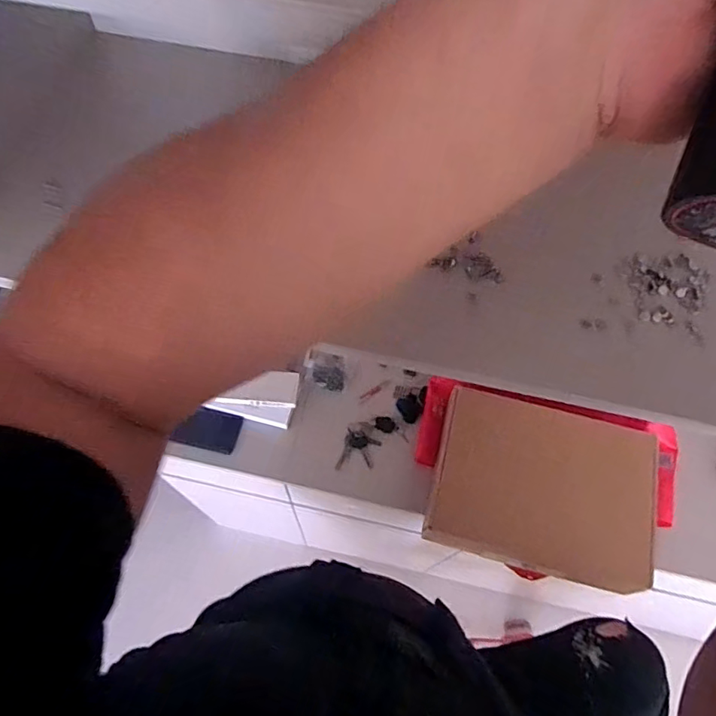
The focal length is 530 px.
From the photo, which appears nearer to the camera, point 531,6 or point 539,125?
point 531,6

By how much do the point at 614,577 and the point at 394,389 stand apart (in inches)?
18.90

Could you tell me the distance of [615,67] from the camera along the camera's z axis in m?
0.150

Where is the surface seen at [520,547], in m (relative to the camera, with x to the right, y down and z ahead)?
(0.256, 0.298, 0.837)

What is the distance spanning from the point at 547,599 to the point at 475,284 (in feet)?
4.610

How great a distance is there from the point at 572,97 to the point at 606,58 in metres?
0.012

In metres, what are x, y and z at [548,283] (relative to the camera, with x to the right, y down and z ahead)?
(0.174, -0.068, 0.484)

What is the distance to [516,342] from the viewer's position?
0.463 meters

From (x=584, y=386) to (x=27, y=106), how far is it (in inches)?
23.78

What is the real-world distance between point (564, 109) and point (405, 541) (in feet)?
4.645

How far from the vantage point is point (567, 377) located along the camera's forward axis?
0.448 meters

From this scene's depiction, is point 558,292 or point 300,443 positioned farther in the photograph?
point 300,443

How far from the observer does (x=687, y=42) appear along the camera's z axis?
0.473ft

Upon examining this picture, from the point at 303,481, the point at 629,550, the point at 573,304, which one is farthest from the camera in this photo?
the point at 303,481

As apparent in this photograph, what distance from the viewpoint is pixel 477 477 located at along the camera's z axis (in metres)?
0.860

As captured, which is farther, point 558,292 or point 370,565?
point 370,565

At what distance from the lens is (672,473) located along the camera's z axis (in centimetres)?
94.0

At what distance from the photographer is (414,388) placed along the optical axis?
1.037 m

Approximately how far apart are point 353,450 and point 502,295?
1.916ft

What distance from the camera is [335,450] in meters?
0.995

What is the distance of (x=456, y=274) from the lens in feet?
1.572

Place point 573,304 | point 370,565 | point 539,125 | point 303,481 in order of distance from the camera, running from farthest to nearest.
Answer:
point 370,565, point 303,481, point 573,304, point 539,125

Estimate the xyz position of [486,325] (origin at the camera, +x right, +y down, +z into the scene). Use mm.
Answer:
(113, -29, 466)
